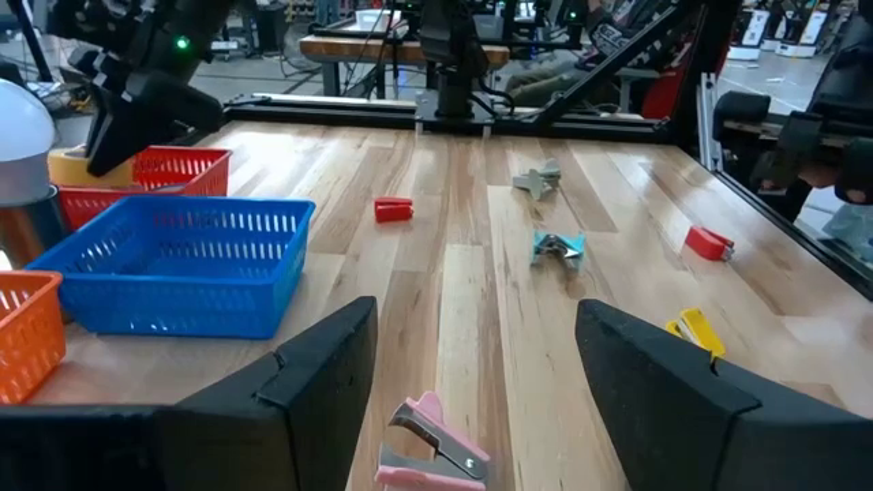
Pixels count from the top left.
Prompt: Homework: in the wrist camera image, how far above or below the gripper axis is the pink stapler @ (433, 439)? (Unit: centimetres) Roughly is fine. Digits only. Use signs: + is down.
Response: 12

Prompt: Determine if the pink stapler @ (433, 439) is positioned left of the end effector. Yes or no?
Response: Yes

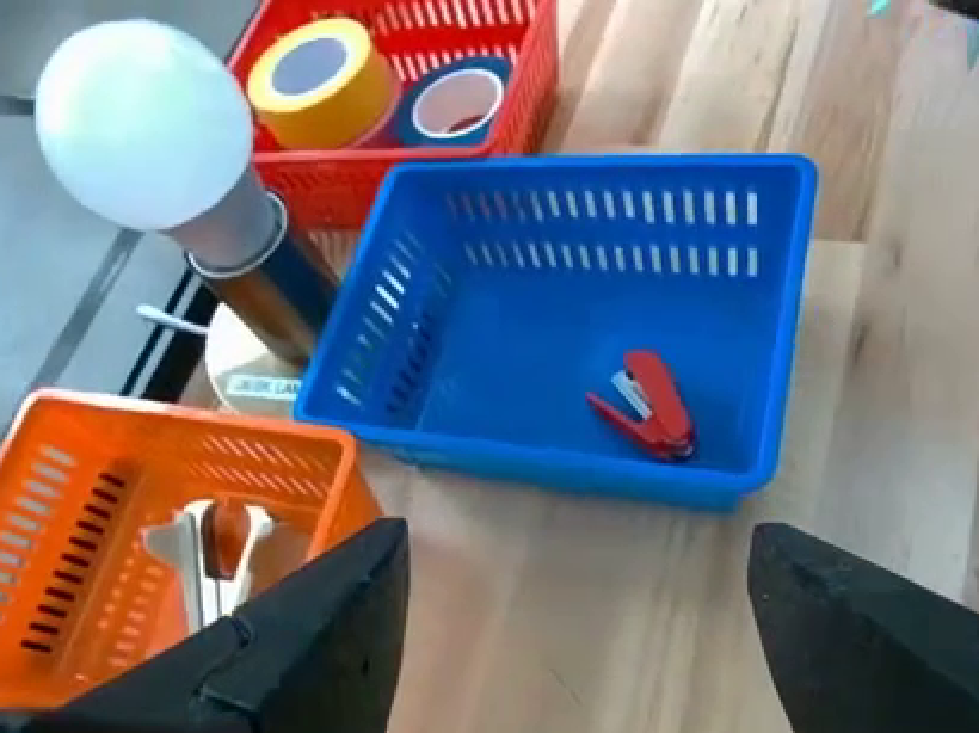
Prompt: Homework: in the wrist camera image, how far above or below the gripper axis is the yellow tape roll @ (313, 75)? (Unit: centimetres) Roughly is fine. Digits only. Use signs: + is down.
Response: -9

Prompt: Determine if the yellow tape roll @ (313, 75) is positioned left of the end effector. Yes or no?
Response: Yes

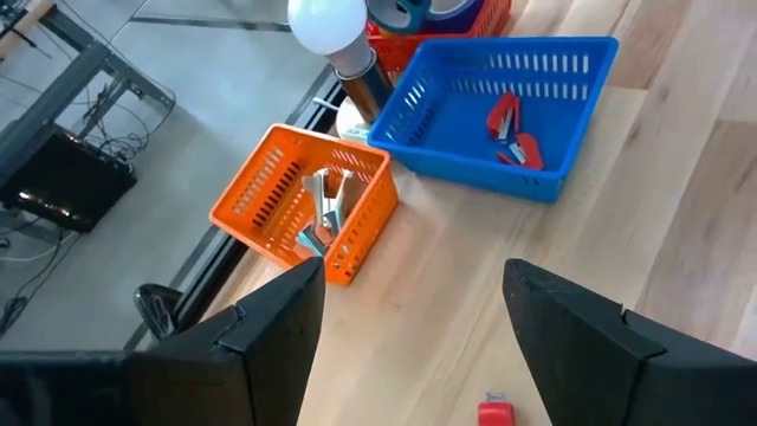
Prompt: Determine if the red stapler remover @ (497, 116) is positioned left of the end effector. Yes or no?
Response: No

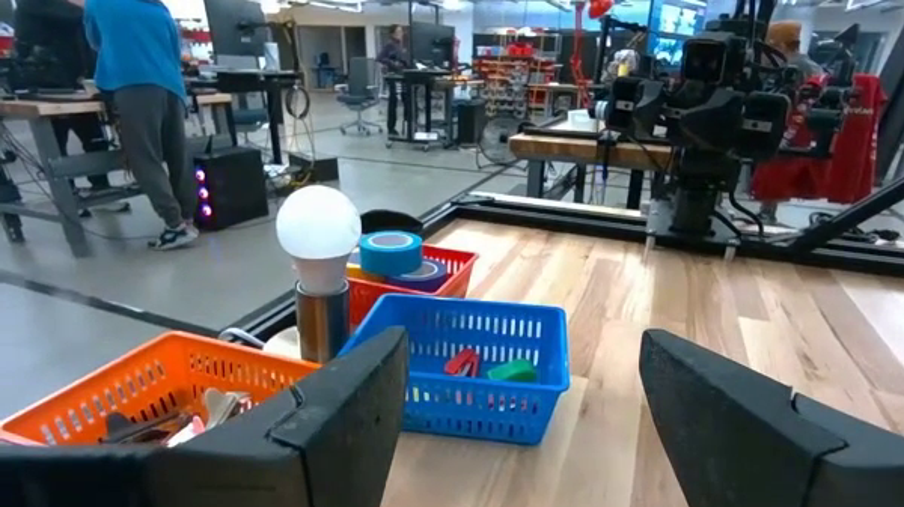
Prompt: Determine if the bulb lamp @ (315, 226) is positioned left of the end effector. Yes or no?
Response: Yes

